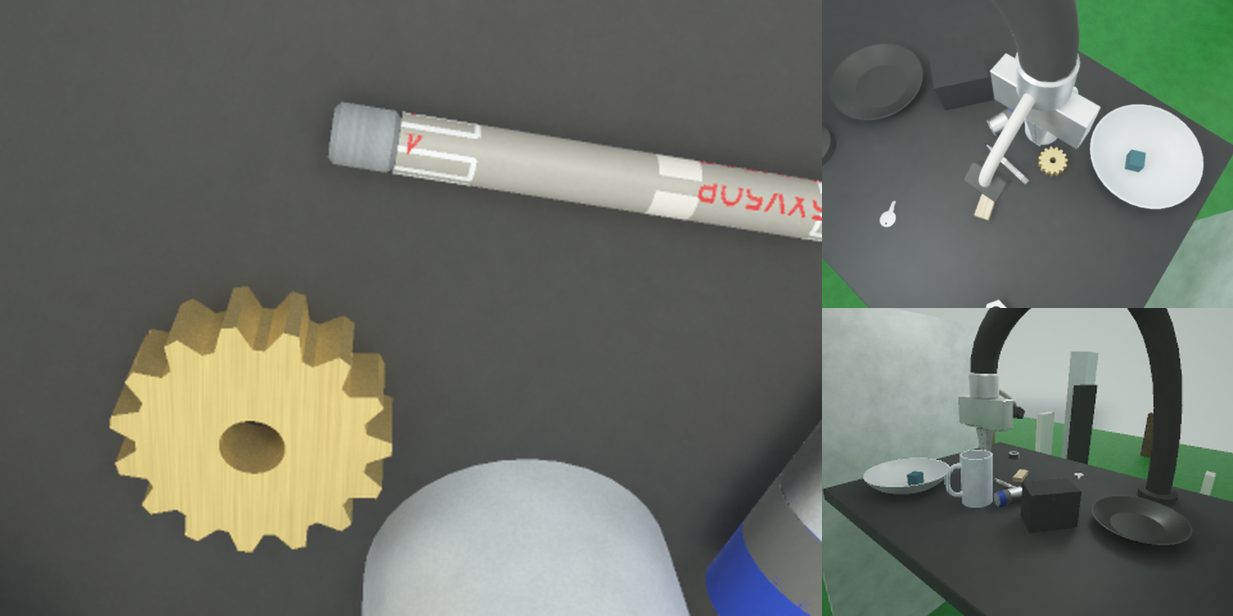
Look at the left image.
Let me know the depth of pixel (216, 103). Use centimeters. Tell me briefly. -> Along the camera's viewing axis, pixel (216, 103) is 17.0 centimeters out.
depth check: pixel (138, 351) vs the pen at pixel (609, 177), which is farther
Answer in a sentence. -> Of the pair pixel (138, 351) and the pen at pixel (609, 177), the one farther out is pixel (138, 351).
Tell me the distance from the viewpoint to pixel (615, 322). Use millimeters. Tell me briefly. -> The z-distance from the camera to pixel (615, 322) is 192 millimeters.
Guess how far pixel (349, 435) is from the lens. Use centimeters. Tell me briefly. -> In camera coordinates, pixel (349, 435) has a depth of 18.6 centimeters.
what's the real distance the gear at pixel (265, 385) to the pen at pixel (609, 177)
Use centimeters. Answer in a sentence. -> The straight-line distance between the gear at pixel (265, 385) and the pen at pixel (609, 177) is 7.0 centimeters.
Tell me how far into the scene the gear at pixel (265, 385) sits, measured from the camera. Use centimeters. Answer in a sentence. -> Along the camera's viewing axis, the gear at pixel (265, 385) is 18.0 centimeters out.
